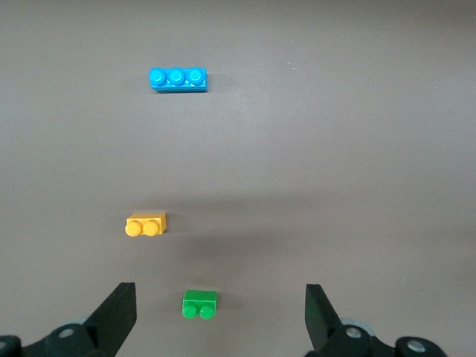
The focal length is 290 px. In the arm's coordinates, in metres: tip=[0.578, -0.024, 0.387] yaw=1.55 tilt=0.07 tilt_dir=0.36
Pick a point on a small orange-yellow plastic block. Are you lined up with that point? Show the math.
Small orange-yellow plastic block: at (151, 224)
Where the gripper would land: (229, 181)
Gap right in the image: about -0.139 m
Gap up in the image: about -0.065 m
Image right, in the arm's axes = (cos(yaw), sin(yaw)) = (cos(1.55), sin(1.55)) = (0.021, 1.000)
Image up, in the arm's axes = (-sin(yaw), cos(yaw)) = (-1.000, 0.021)
Move = gap right * image right + gap up * image up = -0.139 * (0.021, 1.000) + (-0.065) * (-1.000, 0.021) = (0.062, -0.140) m
Goal = tip + move = (0.578, -0.024) + (0.062, -0.140) = (0.640, -0.164) m
Distance to move = sqrt(0.062^2 + (-0.140)^2) = 0.153 m
Lined up (within 0.02 m)? 0.153 >= 0.02, so no
